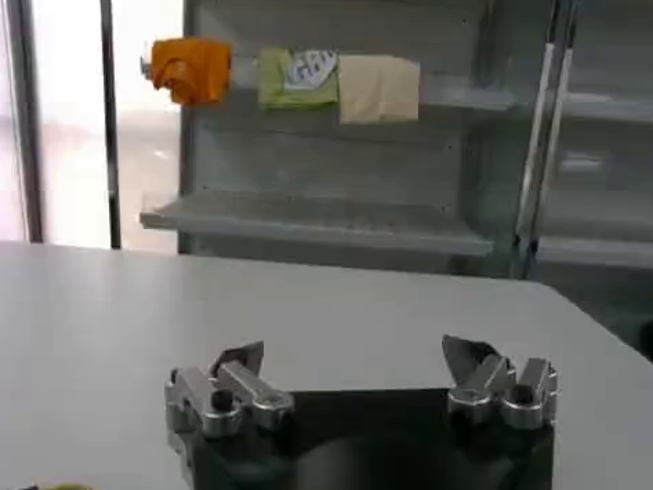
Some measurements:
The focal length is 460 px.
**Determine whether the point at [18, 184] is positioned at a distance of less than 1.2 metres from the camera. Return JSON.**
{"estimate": false}

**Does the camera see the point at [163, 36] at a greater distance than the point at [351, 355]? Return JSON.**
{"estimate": true}

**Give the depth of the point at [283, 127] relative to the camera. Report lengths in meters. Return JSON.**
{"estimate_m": 1.47}

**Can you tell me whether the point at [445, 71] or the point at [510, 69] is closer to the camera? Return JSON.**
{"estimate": "point at [510, 69]"}

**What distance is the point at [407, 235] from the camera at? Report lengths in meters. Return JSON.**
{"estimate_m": 1.16}

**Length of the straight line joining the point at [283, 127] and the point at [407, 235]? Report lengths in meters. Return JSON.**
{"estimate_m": 0.58}

